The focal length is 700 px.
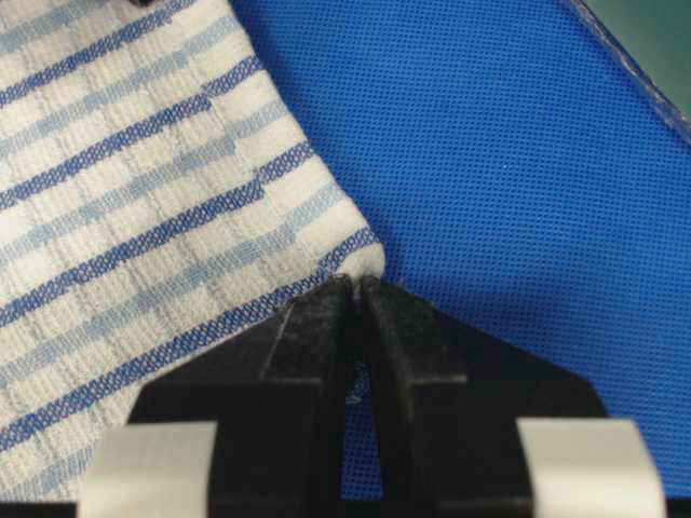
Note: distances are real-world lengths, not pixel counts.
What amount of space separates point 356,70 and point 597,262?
0.07 meters

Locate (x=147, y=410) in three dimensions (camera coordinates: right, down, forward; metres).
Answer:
(-0.023, 0.017, 0.083)

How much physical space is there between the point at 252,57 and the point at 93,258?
6.4 centimetres

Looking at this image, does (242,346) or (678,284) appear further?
(678,284)

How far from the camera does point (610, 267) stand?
0.16m

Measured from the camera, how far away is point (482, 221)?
0.17 meters

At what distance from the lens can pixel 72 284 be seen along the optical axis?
171 mm

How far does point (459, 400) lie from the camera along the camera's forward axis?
0.09 m

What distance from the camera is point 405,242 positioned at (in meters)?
0.17

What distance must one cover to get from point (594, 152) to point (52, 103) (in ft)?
0.44

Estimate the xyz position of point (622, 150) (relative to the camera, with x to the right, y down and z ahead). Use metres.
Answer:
(0.068, -0.029, 0.170)

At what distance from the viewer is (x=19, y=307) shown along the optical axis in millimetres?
171

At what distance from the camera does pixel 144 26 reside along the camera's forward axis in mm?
179

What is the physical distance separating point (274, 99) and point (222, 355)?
9.4cm

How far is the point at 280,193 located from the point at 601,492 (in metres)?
0.12

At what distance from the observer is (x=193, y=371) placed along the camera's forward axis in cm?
9.3

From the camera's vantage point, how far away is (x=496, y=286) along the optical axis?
0.535 ft

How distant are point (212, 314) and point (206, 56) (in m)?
0.07

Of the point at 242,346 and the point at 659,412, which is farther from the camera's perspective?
the point at 659,412

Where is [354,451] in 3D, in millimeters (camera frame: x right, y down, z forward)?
(3, 44, 168)
